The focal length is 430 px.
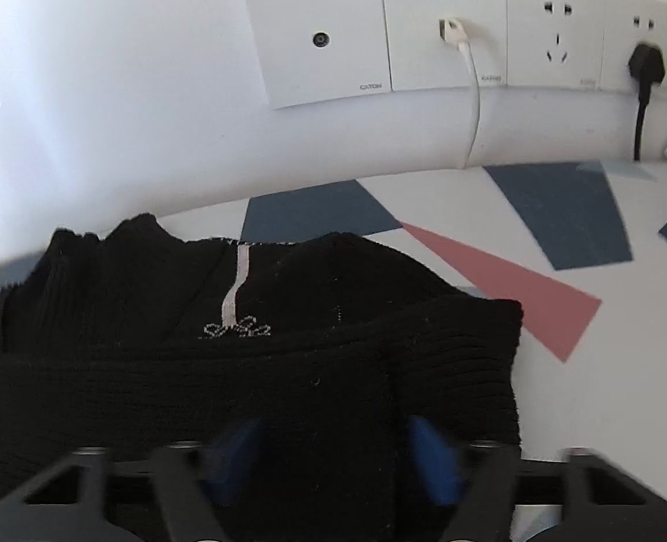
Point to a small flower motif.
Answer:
(241,328)

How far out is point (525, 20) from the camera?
254 millimetres

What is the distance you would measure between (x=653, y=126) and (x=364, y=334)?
34.9 cm

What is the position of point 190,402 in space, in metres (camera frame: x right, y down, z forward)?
(-0.061, 0.055, 0.171)

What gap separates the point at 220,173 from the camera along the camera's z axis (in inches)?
12.94

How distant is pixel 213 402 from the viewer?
6.70 inches

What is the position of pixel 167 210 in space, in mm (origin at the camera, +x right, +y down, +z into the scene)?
(-138, -53, 344)

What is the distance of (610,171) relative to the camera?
12.11 inches

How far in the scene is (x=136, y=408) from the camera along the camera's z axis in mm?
174

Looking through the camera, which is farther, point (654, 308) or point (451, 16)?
point (451, 16)

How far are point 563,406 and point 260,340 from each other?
0.14 metres

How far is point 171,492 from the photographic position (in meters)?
0.07

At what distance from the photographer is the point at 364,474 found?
140 millimetres

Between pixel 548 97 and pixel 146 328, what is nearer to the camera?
pixel 146 328

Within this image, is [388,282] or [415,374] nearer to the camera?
[415,374]

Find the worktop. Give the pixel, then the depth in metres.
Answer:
(559, 381), 0.184 metres

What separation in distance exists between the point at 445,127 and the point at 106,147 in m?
0.26

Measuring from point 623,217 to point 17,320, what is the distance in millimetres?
441

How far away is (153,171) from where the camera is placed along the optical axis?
32.1 centimetres
